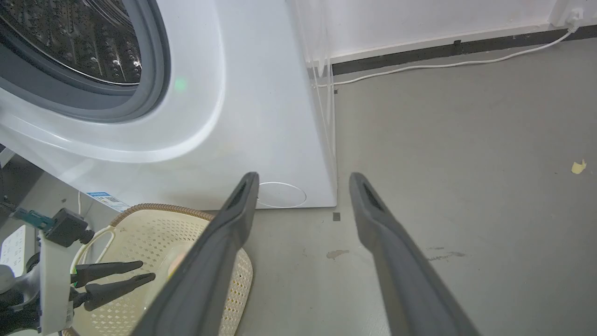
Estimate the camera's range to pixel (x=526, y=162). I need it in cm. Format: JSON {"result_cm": 47.4}
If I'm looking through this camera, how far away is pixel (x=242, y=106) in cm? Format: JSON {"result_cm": 28.4}
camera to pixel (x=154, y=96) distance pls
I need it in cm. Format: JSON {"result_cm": 31.1}
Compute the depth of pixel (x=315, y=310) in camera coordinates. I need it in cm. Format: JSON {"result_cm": 41.5}
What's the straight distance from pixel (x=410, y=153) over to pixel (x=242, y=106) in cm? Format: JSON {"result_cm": 45.1}
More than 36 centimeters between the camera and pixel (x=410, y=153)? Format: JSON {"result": true}
